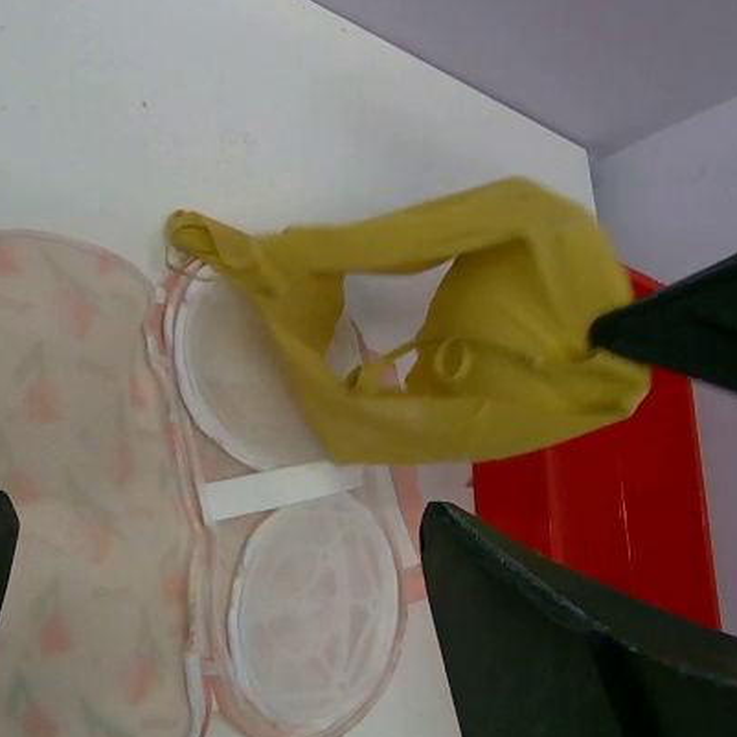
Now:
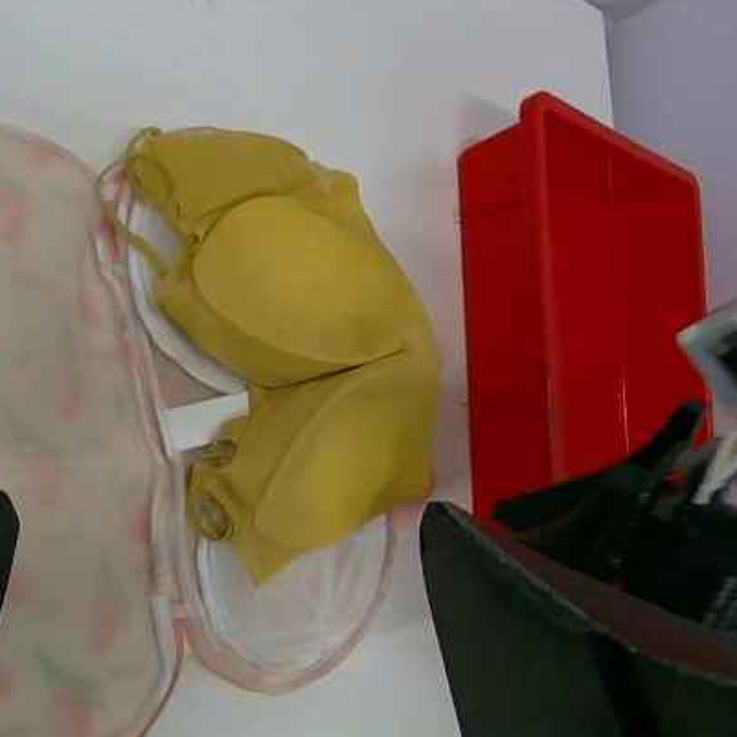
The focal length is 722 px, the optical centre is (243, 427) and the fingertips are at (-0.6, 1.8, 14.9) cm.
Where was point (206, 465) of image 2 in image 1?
[239, 536]
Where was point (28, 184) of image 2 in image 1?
[94, 288]
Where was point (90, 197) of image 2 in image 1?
[144, 300]
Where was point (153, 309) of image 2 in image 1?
[196, 394]
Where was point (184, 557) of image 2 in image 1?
[216, 619]
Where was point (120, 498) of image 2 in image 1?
[161, 561]
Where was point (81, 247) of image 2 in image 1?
[135, 341]
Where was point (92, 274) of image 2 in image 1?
[143, 364]
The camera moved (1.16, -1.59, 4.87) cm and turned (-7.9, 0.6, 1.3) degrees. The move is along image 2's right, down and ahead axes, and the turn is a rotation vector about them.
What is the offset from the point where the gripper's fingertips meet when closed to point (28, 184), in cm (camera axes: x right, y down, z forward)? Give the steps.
Same point in image 1: (94, 288)
Lens distortion: small
With the camera's turn undone = (94, 288) rotated by (7.9, -0.6, -1.3) degrees = (76, 185)
Shift in x = 76 − 28 = 48 px
Pixels from centre = 76 − 243 = -167 px
Depth = (focal length × move right − pixels from centre × move ahead) / shift = (722 × 1.16 − (-167) × 4.87) / 48 = (837.52 − (-813.29)) / 48 = 1650.81 / 48 = 34.4 cm
Right of the camera = (x − centre x) × depth / focal length = (28 − 243) × 34.4 / 722 = -10.2 cm
Down from the camera = (y − centre y) × depth / focal length = (184 − 427) × 34.4 / 722 = -11.6 cm
Offset = (right, down, depth) − fingertips = (-10.2, -11.6, 34.4) − (-0.6, 1.8, 14.9) = (-9.6, -13.4, 19.5) cm
Would closing now pinch that exact spot? no
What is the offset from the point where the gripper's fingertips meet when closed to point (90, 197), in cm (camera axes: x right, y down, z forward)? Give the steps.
Same point in image 1: (144, 300)
Lens distortion: small
With the camera's turn undone = (144, 300) rotated by (7.9, -0.6, -1.3) degrees = (129, 196)
Shift in x = 129 − 90 = 39 px
Pixels from centre = 129 − 243 = -114 px
Depth = (focal length × move right − pixels from centre × move ahead) / shift = (722 × 1.16 − (-114) × 4.87) / 39 = (837.52 − (-555.18)) / 39 = 1392.7 / 39 = 35.7 cm
Right of the camera = (x − centre x) × depth / focal length = (90 − 243) × 35.7 / 722 = -7.6 cm
Down from the camera = (y − centre y) × depth / focal length = (197 − 427) × 35.7 / 722 = -11.4 cm
Offset = (right, down, depth) − fingertips = (-7.6, -11.4, 35.7) − (-0.6, 1.8, 14.9) = (-7.0, -13.2, 20.8) cm
Would closing now pinch that exact spot? no
